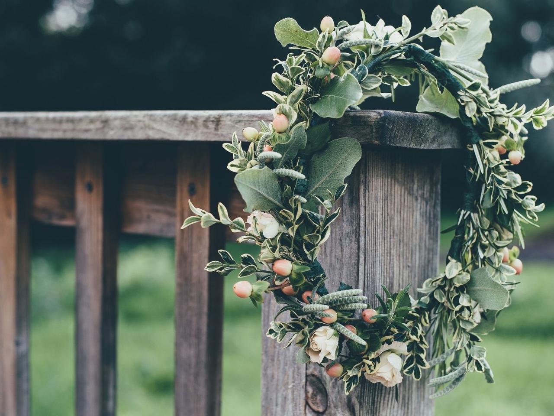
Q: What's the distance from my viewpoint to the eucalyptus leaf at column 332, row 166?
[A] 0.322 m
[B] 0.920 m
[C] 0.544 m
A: C
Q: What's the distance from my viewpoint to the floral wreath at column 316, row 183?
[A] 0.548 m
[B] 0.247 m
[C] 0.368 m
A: A
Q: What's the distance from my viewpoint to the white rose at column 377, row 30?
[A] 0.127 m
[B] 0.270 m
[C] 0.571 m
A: C
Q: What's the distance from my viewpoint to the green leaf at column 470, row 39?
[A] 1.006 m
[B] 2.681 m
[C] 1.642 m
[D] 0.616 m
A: D
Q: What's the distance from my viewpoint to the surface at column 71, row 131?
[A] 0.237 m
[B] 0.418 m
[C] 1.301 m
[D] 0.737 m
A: D
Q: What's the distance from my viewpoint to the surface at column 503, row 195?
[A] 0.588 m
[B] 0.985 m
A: A
